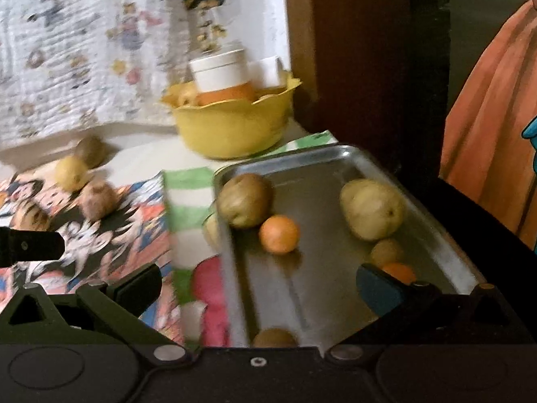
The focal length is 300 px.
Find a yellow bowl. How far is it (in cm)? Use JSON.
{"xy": [238, 128], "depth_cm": 38.5}
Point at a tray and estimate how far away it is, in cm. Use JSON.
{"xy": [305, 292], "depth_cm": 23.0}
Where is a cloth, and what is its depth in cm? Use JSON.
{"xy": [61, 21], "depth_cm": 36.2}
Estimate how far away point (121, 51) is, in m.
0.422
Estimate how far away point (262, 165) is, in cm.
39.5
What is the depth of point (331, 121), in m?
0.482
